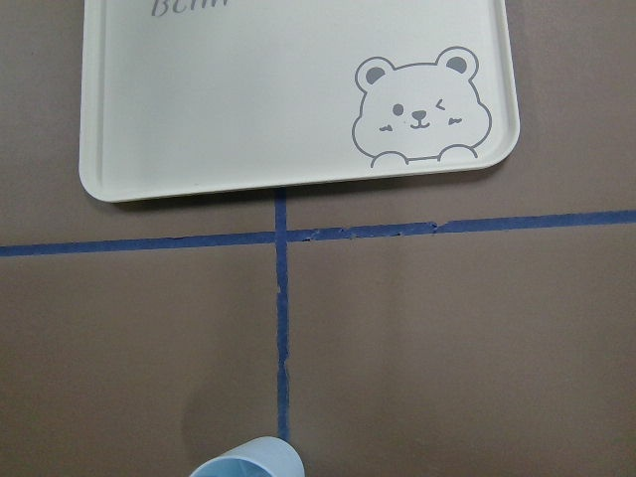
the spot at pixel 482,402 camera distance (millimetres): 346
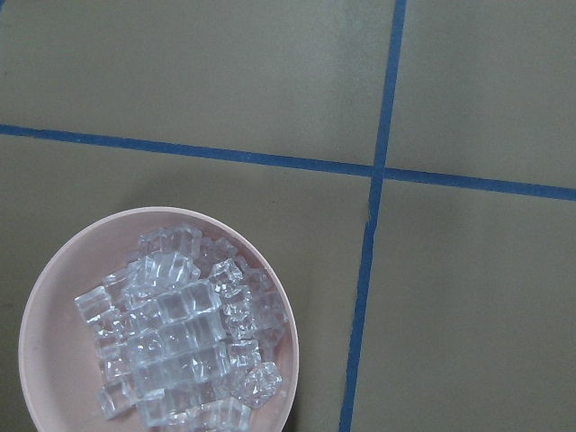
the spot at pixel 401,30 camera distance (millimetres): 378
